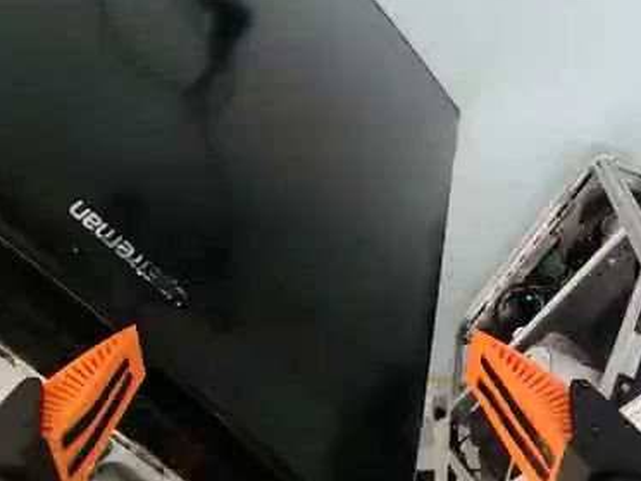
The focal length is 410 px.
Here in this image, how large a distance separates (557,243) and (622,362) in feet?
1.377

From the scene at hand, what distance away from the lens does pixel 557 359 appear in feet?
2.026

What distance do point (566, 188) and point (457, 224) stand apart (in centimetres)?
22.8

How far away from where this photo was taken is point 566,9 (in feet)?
2.285

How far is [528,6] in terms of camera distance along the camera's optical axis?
2.321 feet

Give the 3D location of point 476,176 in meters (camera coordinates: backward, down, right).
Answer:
(-0.892, -0.136, 0.329)

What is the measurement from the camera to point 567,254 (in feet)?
2.699

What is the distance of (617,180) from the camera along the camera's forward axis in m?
0.656

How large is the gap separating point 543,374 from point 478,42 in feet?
2.490

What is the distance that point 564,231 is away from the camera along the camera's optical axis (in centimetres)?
82.3

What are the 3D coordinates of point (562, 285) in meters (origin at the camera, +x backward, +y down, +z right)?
(-0.833, 0.088, 0.478)

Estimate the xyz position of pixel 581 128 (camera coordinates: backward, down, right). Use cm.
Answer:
(-78.5, -20.8, 48.2)

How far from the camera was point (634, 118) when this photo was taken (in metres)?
0.752

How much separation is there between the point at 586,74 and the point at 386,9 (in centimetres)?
37.0

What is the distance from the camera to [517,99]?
0.789m

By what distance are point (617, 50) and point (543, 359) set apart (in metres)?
0.526

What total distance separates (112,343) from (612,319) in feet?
2.196

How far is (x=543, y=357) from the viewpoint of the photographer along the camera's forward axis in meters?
0.622
